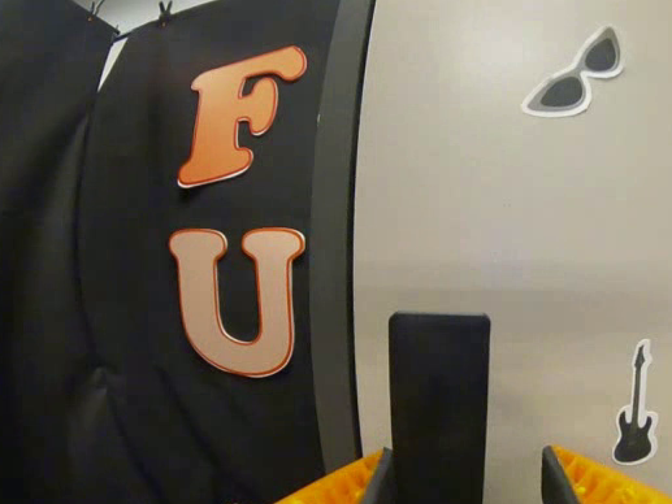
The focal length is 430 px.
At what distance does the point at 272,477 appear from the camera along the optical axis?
2.318 feet

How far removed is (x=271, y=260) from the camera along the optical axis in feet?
2.291

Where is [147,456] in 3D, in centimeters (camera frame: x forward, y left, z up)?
(76.1, 45.4, -47.5)

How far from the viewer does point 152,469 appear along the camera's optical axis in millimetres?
755

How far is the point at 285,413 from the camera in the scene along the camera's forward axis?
0.692 m

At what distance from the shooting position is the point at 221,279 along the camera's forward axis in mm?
740

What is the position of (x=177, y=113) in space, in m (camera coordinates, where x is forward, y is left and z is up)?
(0.829, 0.361, 0.331)

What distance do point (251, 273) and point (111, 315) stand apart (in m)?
0.373

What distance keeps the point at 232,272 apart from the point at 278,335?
15.0cm

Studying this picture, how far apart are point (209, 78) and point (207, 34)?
0.178 metres

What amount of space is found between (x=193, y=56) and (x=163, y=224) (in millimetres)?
441

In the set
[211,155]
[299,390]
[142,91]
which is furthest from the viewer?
[142,91]

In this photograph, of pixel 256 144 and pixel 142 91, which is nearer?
pixel 256 144

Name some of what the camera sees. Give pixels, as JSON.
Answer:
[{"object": "shoe cabinet door", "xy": [642, 286]}, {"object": "black upright handle", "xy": [439, 448]}]

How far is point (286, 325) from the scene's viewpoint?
0.687 metres

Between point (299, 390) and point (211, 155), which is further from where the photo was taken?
point (211, 155)

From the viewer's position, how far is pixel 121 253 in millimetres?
824

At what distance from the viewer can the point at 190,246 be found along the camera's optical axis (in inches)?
30.34
